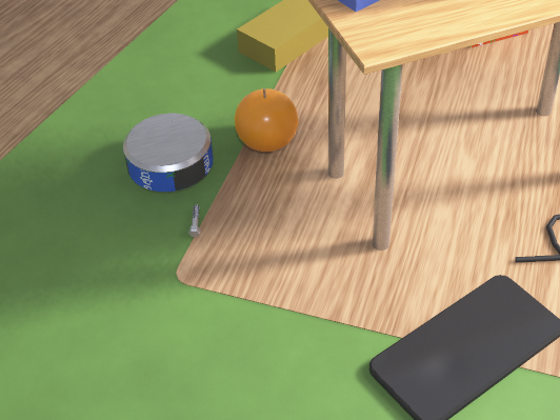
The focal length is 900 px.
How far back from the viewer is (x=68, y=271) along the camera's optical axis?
807mm

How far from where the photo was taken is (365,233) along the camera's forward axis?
2.703 feet

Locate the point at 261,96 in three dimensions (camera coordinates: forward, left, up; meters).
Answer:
(0.874, 0.018, 0.111)

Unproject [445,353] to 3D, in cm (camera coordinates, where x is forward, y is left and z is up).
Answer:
(72.1, -13.2, -11.4)

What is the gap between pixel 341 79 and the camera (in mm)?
788

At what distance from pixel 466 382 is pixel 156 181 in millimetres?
343

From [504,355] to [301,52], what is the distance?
44.3 cm

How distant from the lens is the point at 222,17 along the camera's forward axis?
42.30 inches

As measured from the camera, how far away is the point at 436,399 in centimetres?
69.2

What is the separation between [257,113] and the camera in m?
0.864

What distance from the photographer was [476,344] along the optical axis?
726 mm

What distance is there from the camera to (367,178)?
2.865 feet

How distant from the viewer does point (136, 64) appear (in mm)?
1015

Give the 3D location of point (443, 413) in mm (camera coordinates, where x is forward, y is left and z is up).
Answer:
(684, -123, -153)
